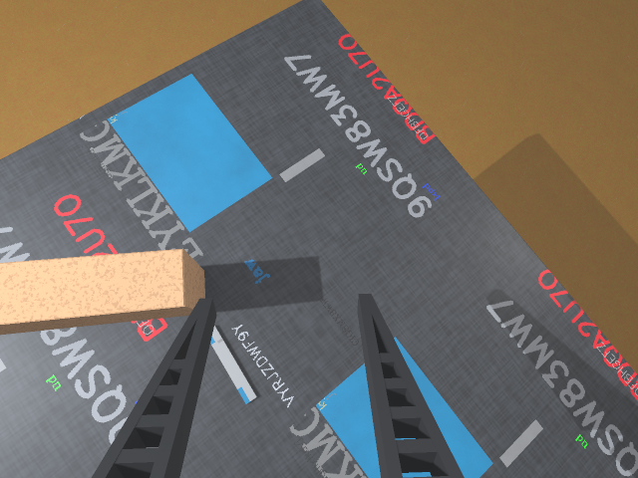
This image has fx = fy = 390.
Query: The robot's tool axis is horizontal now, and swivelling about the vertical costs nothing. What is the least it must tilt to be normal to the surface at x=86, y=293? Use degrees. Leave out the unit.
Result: 90
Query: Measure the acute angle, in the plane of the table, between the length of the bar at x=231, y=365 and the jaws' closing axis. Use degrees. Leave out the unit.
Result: 59
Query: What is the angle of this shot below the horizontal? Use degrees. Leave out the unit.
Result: 74
